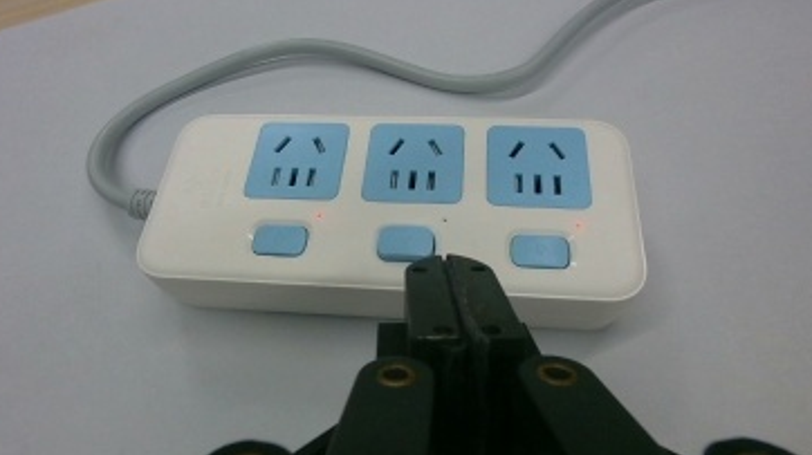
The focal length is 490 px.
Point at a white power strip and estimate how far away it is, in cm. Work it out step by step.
Position in the image: (306, 200)
Edge pixels: (154, 209), (638, 227)
Span in pixels = sqrt((638 - 154)**2 + (227 - 209)**2) = 484 px
Physical span ~ 16.2 cm
Distance from the camera = focal length * physical span / span in pixels = 490 * 16.2 / 484 = 16.4 cm
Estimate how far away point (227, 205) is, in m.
0.168
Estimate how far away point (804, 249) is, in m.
0.177
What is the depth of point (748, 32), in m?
0.227
